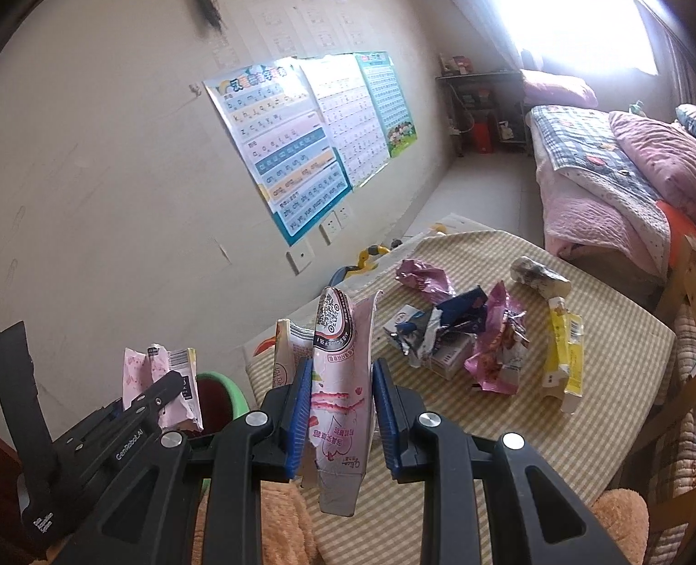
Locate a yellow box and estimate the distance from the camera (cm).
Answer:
[565,360], 21.9 cm

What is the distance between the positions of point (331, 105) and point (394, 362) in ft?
3.200

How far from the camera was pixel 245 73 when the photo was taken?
62.2 cm

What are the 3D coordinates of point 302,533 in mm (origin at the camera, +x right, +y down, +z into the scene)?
(-46, 260, 201)

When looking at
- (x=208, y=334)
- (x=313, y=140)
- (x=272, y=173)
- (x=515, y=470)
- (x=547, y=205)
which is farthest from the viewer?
(x=313, y=140)

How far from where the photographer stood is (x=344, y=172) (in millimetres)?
1038

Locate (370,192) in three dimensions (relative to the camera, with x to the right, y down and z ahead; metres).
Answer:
(0.098, -0.398, 1.191)

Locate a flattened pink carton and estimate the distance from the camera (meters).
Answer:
(337,401), 0.102 meters

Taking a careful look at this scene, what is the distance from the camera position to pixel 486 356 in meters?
0.270

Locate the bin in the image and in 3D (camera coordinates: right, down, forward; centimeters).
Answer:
(222, 401), at (-22.8, 21.3, 43.8)

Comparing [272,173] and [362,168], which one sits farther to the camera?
[362,168]

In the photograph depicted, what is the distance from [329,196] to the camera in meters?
0.991

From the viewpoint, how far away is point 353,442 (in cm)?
9.5

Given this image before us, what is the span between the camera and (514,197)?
4.680 ft

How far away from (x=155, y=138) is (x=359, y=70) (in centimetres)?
98.1

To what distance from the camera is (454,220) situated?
0.579m

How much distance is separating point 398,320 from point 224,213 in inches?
21.60

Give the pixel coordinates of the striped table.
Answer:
(569, 447)

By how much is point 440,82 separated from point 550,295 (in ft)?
7.528

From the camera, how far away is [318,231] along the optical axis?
969 millimetres

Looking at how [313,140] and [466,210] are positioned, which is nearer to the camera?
[313,140]
